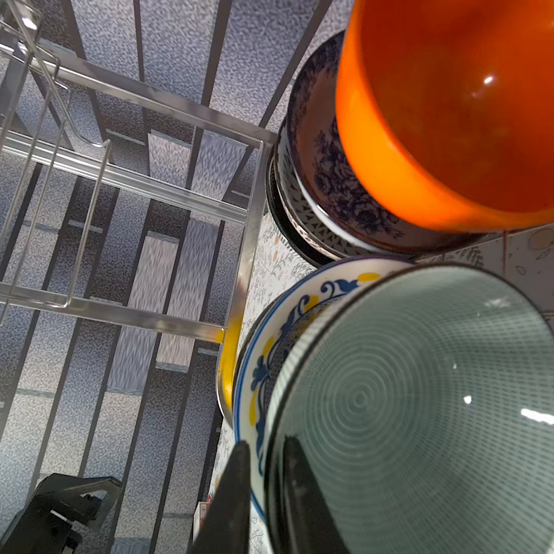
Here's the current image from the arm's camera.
Where's the blue-and-yellow floral bowl at pixel (x=336, y=280) relative to the claw, left or right?
right

relative position of the orange bowl at pixel (x=453, y=72) wrt fingertips in gripper coords
(in cm) Just the number. Use signs: + is right and up and forward.
8.8, 10.4, 10.8

